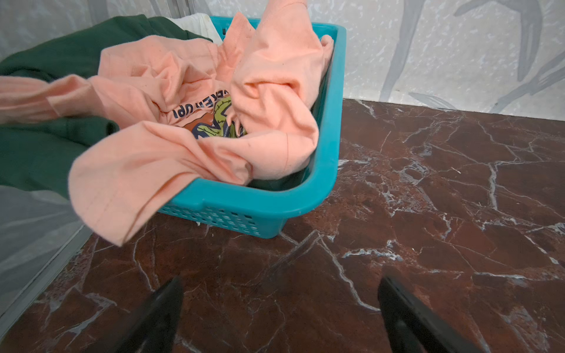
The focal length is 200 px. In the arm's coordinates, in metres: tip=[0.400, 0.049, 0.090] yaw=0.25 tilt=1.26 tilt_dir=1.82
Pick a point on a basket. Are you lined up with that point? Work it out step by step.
Basket: at (252, 211)
Where the gripper would land if it went straight down: (280, 328)
Offset right in the image ≈ -0.013 m
Offset up in the image ≈ 0.025 m
Image right, in the arm's axes = (cos(yaw), sin(yaw)) = (cos(0.25), sin(0.25)) = (0.969, 0.247)
Image up, in the arm's axes = (-sin(yaw), cos(yaw)) = (-0.247, 0.969)
Move = offset right × image right + offset up × image up = -0.013 × (0.969, 0.247) + 0.025 × (-0.247, 0.969) = (-0.019, 0.021) m
Goal = tip + move = (0.400, 0.049) + (-0.019, 0.021) = (0.381, 0.070) m
Distance to move = √((-0.019)² + 0.021²) = 0.028 m
Lined up (within 0.02 m)? 0.028 ≥ 0.02, so no
